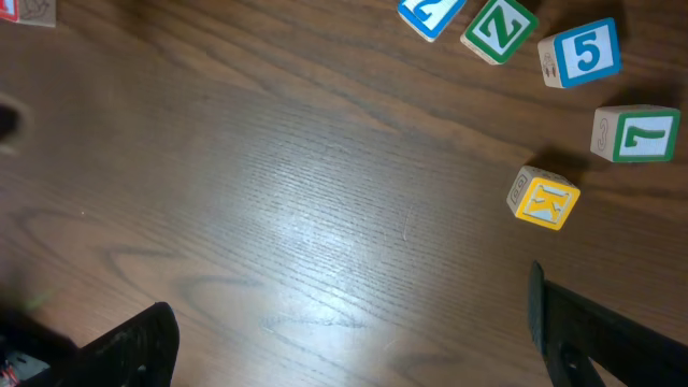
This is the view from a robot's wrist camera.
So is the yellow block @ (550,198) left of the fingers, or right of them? Right.
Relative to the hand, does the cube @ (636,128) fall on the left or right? Right.
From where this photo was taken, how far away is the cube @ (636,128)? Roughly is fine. Around 200 millimetres.
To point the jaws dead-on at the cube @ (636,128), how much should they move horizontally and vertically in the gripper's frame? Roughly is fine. Right 171 millimetres, then up 22 millimetres.
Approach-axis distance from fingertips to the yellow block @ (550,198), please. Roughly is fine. Around 130 millimetres.
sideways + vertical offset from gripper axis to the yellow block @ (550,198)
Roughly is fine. Right 135 millimetres, then down 25 millimetres.
